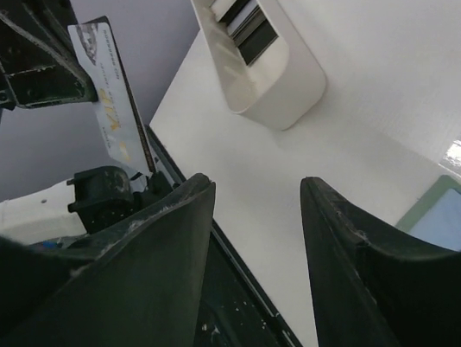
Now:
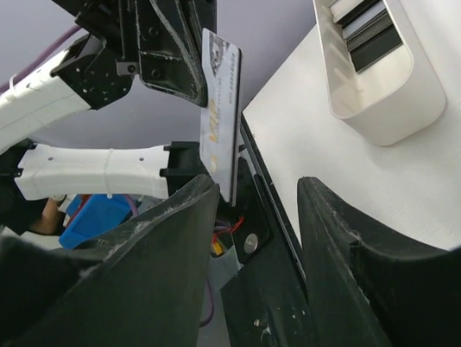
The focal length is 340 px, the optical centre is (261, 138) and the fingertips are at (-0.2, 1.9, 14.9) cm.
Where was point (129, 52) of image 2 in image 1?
out of view
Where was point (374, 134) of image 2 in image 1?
[272, 121]
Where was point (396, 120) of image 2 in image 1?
[287, 105]
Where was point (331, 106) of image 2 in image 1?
[226, 104]
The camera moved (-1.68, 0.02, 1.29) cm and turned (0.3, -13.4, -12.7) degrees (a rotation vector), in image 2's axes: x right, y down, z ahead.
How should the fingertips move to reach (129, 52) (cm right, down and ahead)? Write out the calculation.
Match in image 1: out of view, so can't triangulate
Estimated depth ≈ 25.2 cm
Right of the camera = (x - centre x) · depth / focal length = (129 - 261) · 25.2 / 340 = -9.8 cm
Down from the camera = (y - centre y) · depth / focal length = (52 - 138) · 25.2 / 340 = -6.4 cm
From the fingertips = (right, down, depth) - fingertips = (-9.8, -6.4, 25.2) - (-0.2, 1.9, 14.9) = (-9.6, -8.3, 10.3) cm
Would the fingertips close on that exact spot? no
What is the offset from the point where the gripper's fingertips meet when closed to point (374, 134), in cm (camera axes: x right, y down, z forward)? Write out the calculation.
Match in image 1: (272, 121)
Lens distortion: small, but the shift is too small to rely on once the turn is undone
Estimated depth ≈ 37.8 cm
Right of the camera = (x - centre x) · depth / focal length = (374 - 261) · 37.8 / 340 = 12.6 cm
Down from the camera = (y - centre y) · depth / focal length = (134 - 138) · 37.8 / 340 = -0.4 cm
From the fingertips = (right, down, depth) - fingertips = (12.6, -0.4, 37.8) - (-0.2, 1.9, 14.9) = (12.8, -2.3, 22.9) cm
Would the fingertips close on that exact spot? no
